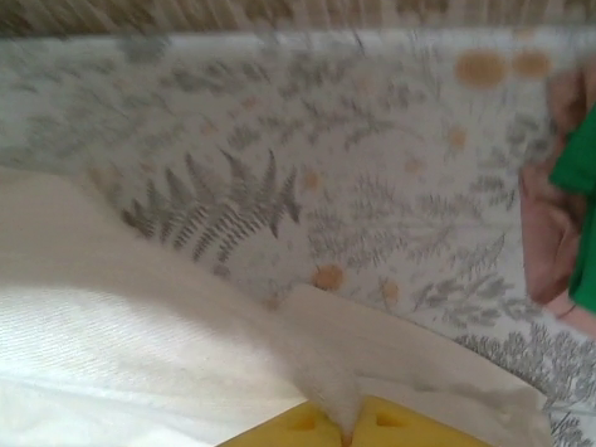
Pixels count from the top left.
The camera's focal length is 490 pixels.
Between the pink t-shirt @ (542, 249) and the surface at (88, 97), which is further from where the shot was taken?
surface at (88, 97)
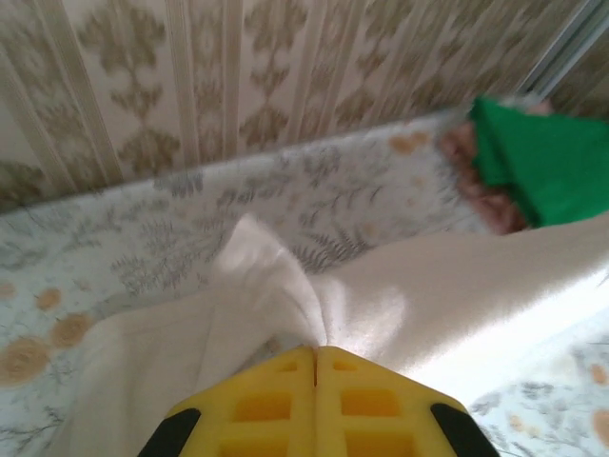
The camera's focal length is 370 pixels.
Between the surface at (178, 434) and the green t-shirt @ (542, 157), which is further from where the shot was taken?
green t-shirt @ (542, 157)
